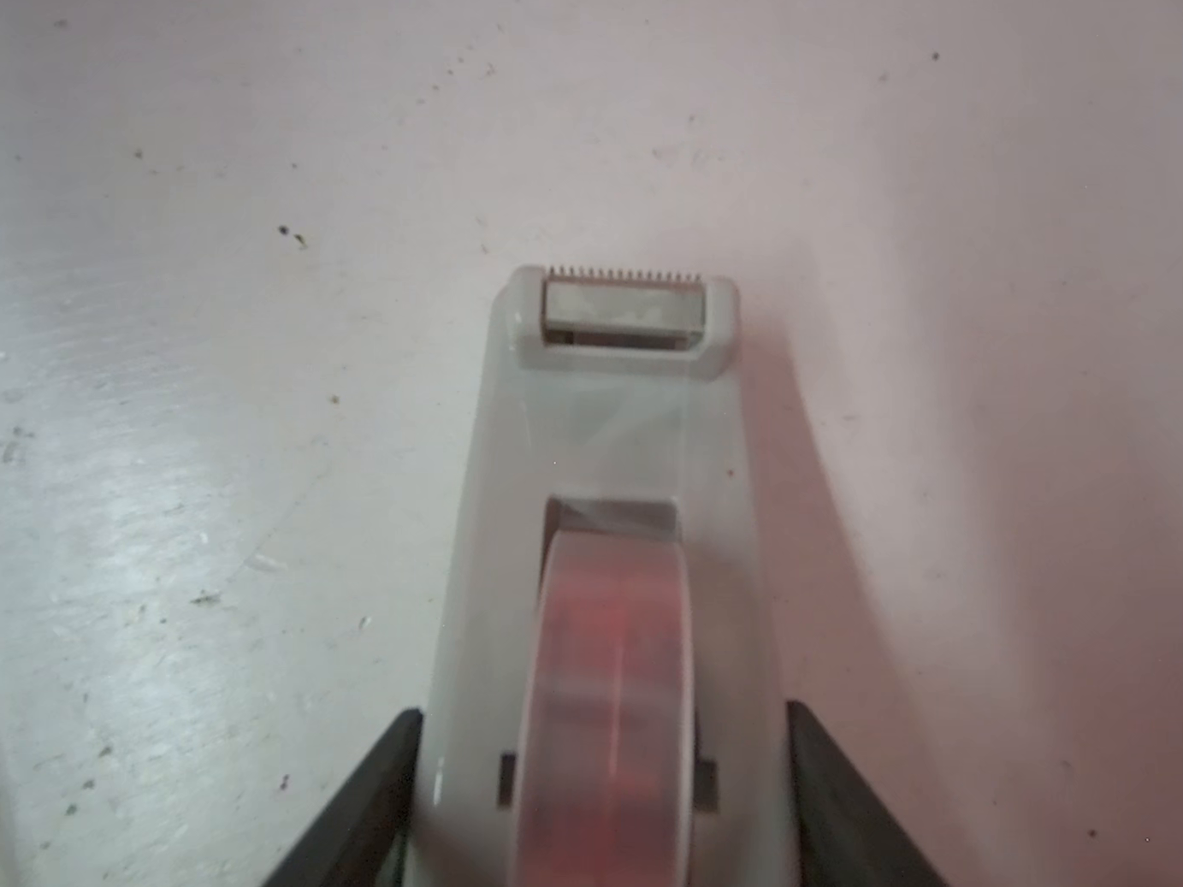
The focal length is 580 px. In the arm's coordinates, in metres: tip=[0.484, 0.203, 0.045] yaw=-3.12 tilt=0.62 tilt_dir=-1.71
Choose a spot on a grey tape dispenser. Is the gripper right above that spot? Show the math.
Grey tape dispenser: pixel (605, 433)
Where the gripper would land: (598, 682)
Error right in the picture: about -0.003 m
Error up in the picture: about 0.047 m
Picture right, in the arm's axes = (cos(yaw), sin(yaw)) = (cos(-3.12), sin(-3.12)) = (-1.000, -0.022)
Picture up, in the arm's axes = (-sin(yaw), cos(yaw)) = (0.022, -1.000)
Move = error right * picture right + error up * picture up = -0.003 * (-1.000, -0.022) + 0.047 * (0.022, -1.000) = (0.004, -0.047) m
Goal = tip + move = (0.484, 0.203) + (0.004, -0.047) = (0.488, 0.156) m
Length of the move = sqrt(0.004^2 + (-0.047)^2) = 0.047 m
Lined up (within 0.02 m)? 0.047 >= 0.02, so no
